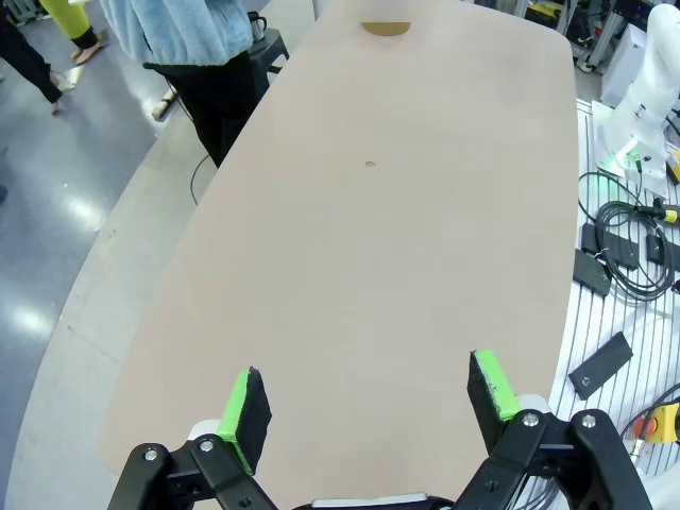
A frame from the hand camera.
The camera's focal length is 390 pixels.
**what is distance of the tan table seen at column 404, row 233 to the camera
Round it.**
I'd estimate 55 cm.

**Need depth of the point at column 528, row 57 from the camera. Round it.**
69 cm or so.

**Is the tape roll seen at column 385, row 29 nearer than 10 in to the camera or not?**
No

